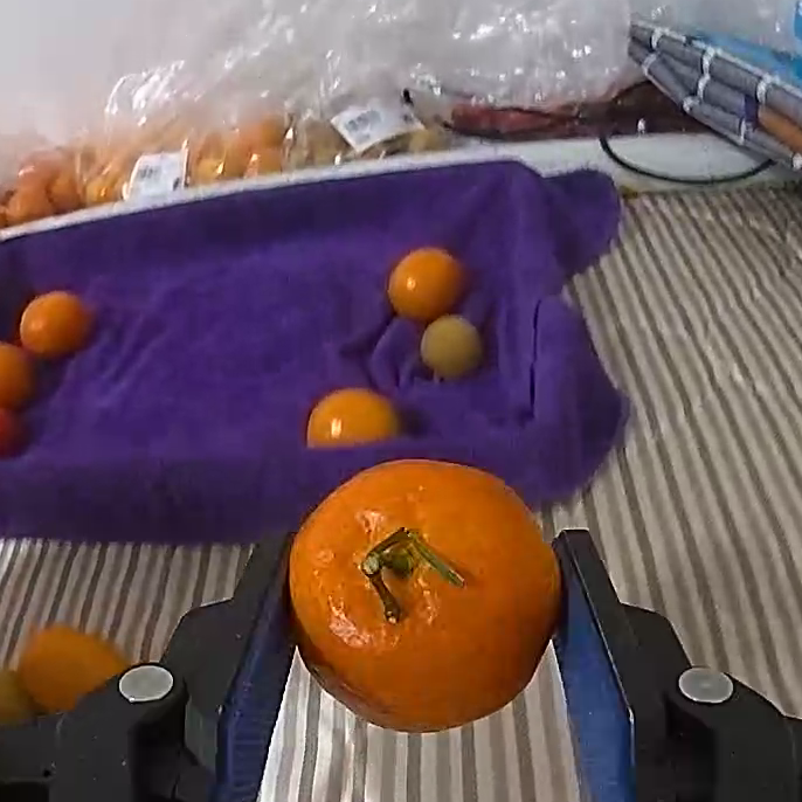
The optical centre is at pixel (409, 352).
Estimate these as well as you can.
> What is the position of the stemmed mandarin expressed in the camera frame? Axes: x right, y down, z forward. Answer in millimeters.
(0, 31, 95)
